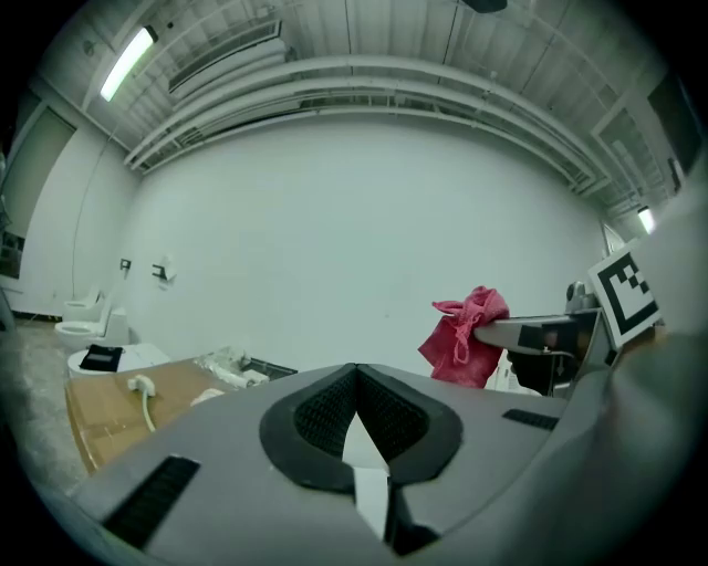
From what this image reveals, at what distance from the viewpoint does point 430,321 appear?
78.1 centimetres

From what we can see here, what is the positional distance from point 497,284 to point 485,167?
90.7cm

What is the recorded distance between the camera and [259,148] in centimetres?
108.5

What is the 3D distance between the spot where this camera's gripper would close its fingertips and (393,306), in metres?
0.724

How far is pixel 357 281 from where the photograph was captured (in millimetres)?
840

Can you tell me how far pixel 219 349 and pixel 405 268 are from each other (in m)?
1.181

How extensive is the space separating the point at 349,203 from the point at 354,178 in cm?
20.0

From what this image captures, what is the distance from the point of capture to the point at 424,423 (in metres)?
0.048

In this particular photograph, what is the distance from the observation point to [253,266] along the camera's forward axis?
2.943 ft

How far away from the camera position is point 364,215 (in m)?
0.898

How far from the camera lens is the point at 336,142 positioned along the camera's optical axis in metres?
1.019

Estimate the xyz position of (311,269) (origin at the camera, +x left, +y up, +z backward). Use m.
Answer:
(0.229, 0.071, -0.868)

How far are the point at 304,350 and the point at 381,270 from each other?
0.570 meters

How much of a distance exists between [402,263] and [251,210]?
40.27 inches

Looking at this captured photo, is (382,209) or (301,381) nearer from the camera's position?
(301,381)

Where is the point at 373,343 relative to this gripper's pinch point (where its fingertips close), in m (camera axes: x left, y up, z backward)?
(-0.084, -0.245, -0.673)

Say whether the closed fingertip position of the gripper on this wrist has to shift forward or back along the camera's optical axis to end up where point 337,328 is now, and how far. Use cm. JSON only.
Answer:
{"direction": "forward", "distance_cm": 69.7}

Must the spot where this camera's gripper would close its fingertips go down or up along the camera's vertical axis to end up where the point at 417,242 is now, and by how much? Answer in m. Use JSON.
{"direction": "up", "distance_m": 0.268}

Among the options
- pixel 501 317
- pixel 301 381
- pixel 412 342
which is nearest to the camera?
pixel 301 381

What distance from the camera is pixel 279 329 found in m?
0.825

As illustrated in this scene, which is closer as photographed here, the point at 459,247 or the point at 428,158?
the point at 459,247

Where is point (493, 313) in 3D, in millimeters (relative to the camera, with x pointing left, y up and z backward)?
(-142, -32, -140)

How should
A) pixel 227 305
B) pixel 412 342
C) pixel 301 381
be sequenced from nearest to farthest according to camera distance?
pixel 301 381 → pixel 412 342 → pixel 227 305

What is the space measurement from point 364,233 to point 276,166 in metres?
0.885

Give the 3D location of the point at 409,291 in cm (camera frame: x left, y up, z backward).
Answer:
(-27.8, -4.5, -81.4)

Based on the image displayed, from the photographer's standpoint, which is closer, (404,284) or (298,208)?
(404,284)

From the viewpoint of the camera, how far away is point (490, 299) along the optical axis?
14.9 centimetres
